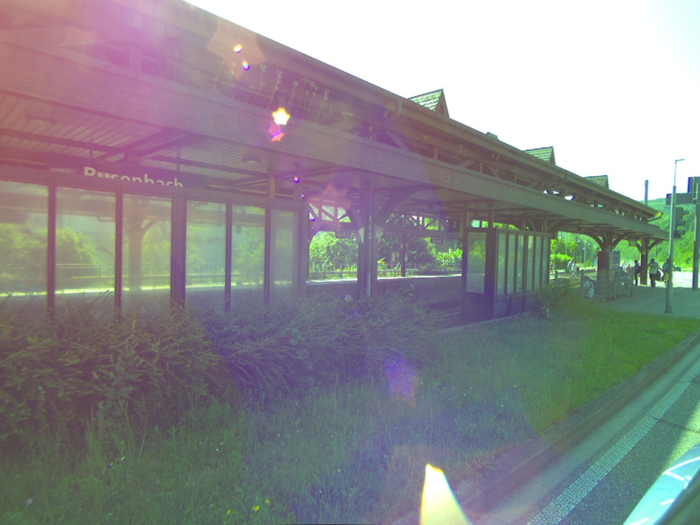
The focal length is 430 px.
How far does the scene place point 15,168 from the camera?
3.68m

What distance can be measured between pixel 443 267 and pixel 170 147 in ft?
118

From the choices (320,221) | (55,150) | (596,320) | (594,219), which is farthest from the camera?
(320,221)

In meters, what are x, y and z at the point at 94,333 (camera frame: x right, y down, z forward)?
(-6.01, 1.59, 9.94)

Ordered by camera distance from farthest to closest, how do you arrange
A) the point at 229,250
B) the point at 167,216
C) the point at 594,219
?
the point at 594,219 > the point at 229,250 > the point at 167,216

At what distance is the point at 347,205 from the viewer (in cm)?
890

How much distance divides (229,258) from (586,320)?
8.57 metres

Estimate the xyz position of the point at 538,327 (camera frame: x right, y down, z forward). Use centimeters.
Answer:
(382, 126, 901)

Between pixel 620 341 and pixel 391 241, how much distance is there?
32.4 metres

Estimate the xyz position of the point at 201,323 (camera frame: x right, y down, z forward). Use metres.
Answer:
(-4.16, 1.63, 11.92)

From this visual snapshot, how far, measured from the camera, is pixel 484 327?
9026 mm

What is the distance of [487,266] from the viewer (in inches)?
429

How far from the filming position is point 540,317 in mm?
10435

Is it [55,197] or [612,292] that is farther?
[612,292]

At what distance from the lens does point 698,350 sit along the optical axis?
7724 mm

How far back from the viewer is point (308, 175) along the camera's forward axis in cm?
718

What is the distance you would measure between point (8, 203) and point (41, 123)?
0.99 m

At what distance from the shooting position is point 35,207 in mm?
3918

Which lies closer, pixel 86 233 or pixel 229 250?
pixel 86 233

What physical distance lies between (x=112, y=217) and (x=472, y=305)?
894cm

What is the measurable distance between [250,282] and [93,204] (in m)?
2.00

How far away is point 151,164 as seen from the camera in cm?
669

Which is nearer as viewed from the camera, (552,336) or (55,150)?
(55,150)
